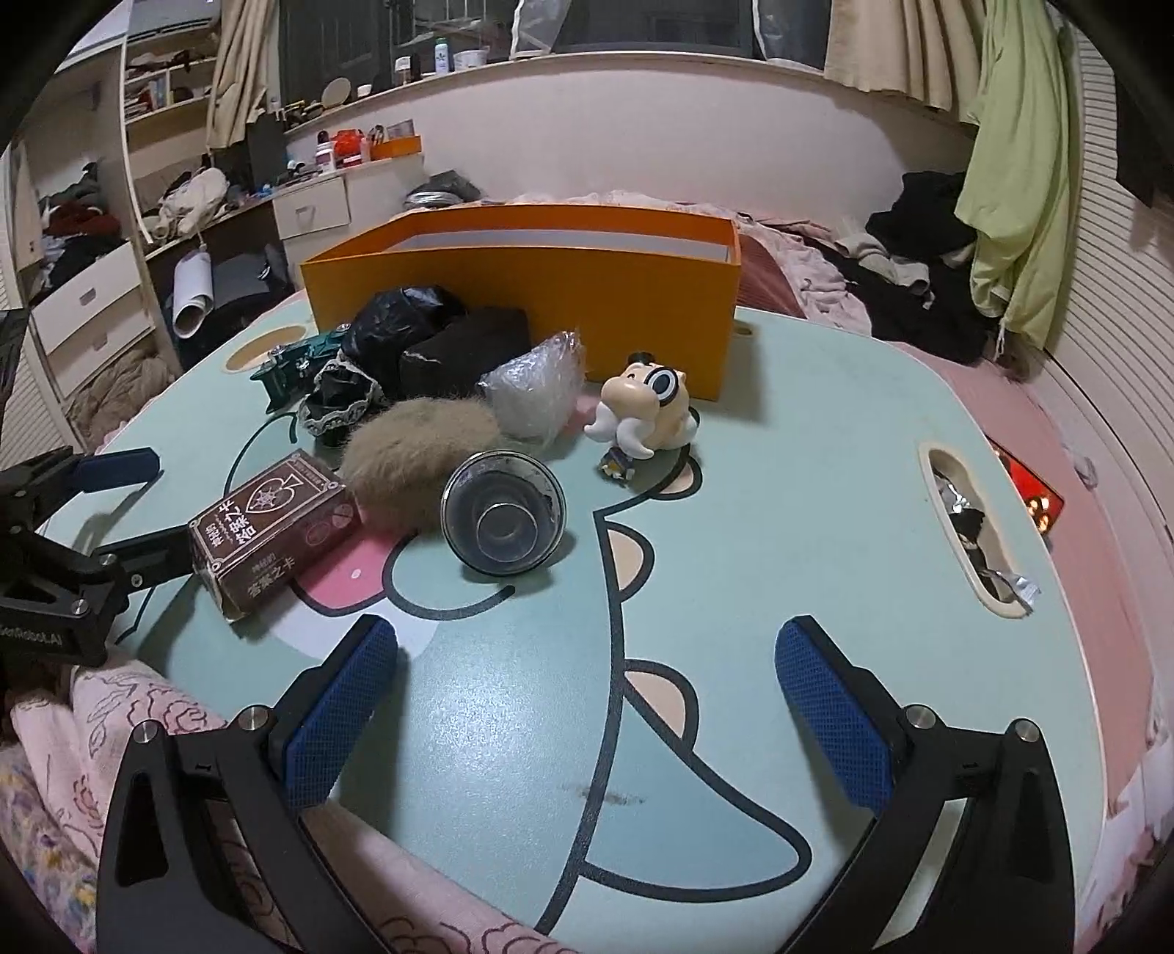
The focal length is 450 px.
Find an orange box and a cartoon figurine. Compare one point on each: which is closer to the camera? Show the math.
Orange box: at (642, 279), depth ≈ 16.4 cm
Cartoon figurine: at (642, 415), depth ≈ 14.1 cm
Depths: 14.1 < 16.4
Closer to the camera: cartoon figurine
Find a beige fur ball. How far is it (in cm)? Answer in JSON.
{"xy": [401, 459], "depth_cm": 12.4}
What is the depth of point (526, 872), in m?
0.069
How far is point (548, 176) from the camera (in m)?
1.176
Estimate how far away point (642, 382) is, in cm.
14.4
